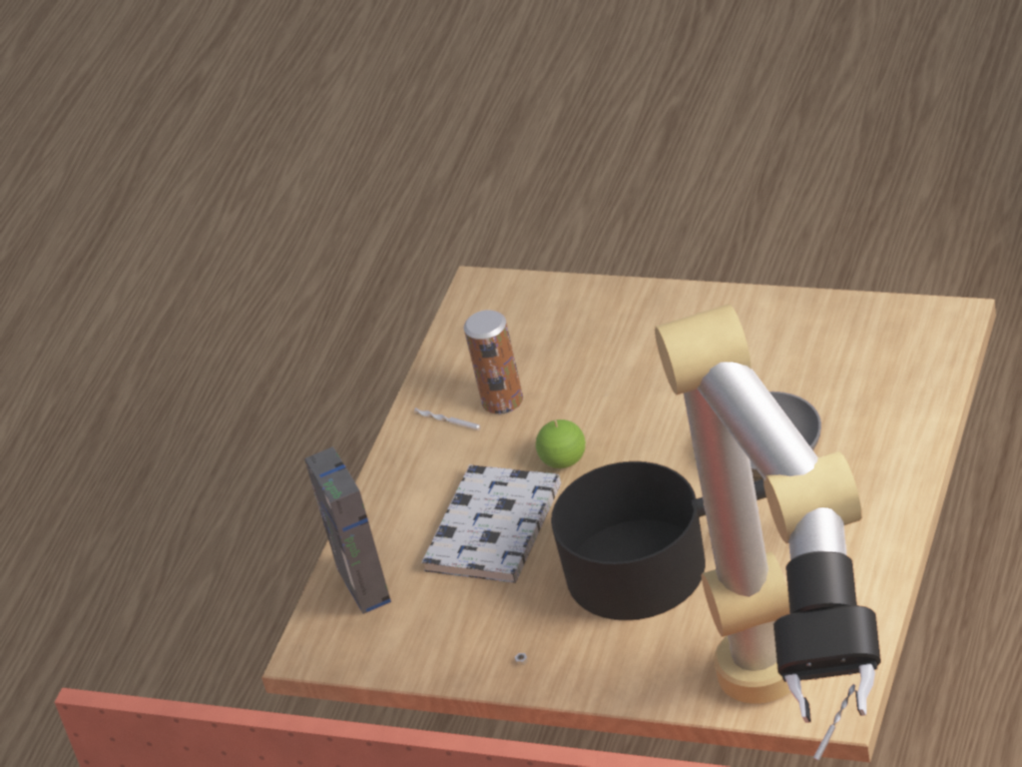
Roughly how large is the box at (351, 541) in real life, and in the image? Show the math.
Real size ≈ 20.2 cm
Edge pixels: (325, 451), (372, 610)
Size in the image = √((372 − 325)² + (610 − 451)²) = 166 px
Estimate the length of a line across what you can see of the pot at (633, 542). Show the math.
Real size ≈ 19.4 cm
Edge pixels: (617, 462), (648, 617)
Size in the image = √((648 − 617)² + (617 − 462)²) = 158 px
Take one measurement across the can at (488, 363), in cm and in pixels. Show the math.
Real size ≈ 5.2 cm
Edge pixels: (473, 367), (514, 357)
Size in the image = √((514 − 473)² + (367 − 357)²) = 42 px
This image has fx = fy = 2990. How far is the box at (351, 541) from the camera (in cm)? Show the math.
Depth = focal length × real size ÷ size in the image = 2990 × 20.2 ÷ 166 = 363.8 cm
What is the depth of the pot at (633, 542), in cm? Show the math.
Depth = focal length × real size ÷ size in the image = 2990 × 19.4 ÷ 158 = 367.1 cm
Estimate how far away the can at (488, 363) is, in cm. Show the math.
Depth = focal length × real size ÷ size in the image = 2990 × 5.2 ÷ 42 = 370.2 cm
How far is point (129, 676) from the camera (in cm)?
447.3
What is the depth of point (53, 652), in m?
4.540
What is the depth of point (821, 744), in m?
2.906
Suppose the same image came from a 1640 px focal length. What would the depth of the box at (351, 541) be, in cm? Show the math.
Depth = focal length × real size ÷ size in the image = 1640 × 20.2 ÷ 166 = 199.6 cm
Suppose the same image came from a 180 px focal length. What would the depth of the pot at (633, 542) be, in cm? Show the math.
Depth = focal length × real size ÷ size in the image = 180 × 19.4 ÷ 158 = 22.1 cm
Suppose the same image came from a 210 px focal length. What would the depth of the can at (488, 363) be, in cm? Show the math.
Depth = focal length × real size ÷ size in the image = 210 × 5.2 ÷ 42 = 26.0 cm
